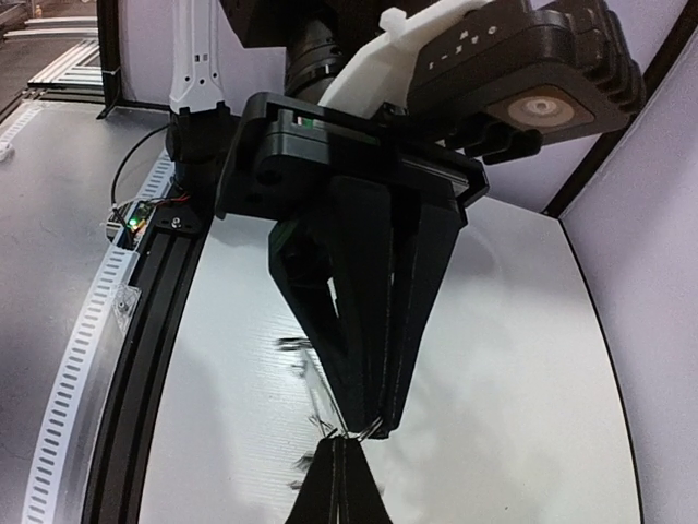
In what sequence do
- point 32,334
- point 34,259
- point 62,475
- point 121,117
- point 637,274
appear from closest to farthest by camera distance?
point 62,475 → point 32,334 → point 34,259 → point 637,274 → point 121,117

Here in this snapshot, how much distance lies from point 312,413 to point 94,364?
0.253 metres

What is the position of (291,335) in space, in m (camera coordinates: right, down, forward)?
(-0.057, 0.087, 0.438)

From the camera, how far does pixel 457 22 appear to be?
0.228 ft

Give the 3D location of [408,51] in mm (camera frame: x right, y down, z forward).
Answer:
(18, -55, 86)

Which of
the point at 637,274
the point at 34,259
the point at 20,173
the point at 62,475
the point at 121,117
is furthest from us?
the point at 121,117

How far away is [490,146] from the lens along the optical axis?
0.088 m

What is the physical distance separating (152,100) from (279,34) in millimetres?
596

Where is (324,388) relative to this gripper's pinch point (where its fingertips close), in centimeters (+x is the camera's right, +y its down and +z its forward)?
(-1.7, 9.0, 31.5)

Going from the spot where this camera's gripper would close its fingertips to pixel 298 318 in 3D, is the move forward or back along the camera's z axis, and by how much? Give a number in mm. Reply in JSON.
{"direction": "forward", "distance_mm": 47}

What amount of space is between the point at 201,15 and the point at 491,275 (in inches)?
22.28

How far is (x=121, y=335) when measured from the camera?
376mm

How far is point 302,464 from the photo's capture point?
1.140 feet

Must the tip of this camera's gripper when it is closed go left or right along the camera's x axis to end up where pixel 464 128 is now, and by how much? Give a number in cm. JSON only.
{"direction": "right", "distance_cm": 3.0}

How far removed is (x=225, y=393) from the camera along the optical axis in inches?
14.73

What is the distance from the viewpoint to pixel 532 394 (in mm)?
464

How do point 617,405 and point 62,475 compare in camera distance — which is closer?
point 62,475

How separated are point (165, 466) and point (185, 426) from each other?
50mm

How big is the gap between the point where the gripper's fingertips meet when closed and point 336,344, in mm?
45

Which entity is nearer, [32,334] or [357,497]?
[357,497]

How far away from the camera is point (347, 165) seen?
4.28 inches

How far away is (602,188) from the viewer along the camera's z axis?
66.8 cm

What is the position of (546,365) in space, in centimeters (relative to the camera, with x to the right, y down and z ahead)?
(32.2, 15.8, 50.4)

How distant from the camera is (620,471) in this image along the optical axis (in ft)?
1.336

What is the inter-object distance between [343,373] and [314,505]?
0.061 meters

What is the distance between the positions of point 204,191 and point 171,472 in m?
0.358

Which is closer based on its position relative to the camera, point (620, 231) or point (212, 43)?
point (212, 43)
